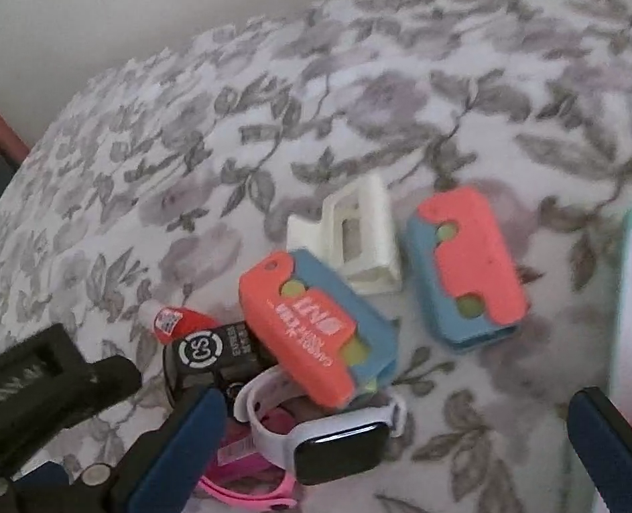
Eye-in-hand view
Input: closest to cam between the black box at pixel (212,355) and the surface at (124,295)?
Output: The black box at pixel (212,355).
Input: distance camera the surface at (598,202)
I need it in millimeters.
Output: 166 mm.
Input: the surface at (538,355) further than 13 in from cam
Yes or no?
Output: No.
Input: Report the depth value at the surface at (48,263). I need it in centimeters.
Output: 36.2 cm.
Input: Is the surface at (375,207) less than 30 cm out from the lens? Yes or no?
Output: Yes.
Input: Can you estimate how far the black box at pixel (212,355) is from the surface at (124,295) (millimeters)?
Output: 148 mm.
